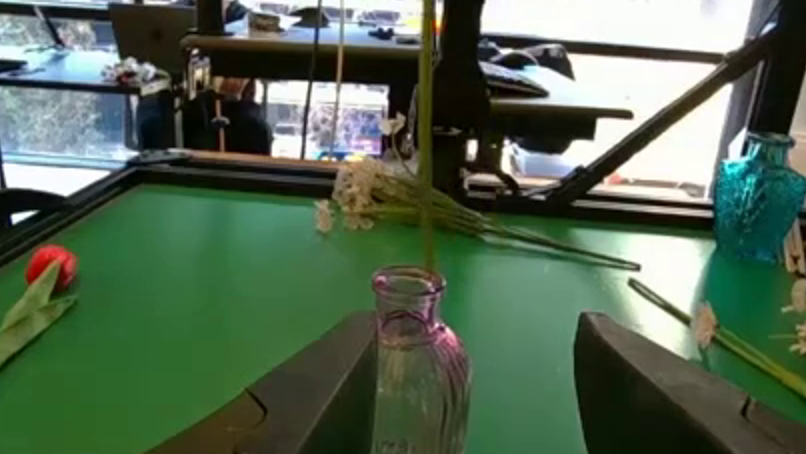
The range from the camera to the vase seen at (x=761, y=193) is 67 cm.
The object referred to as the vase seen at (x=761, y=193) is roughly 13 cm long.
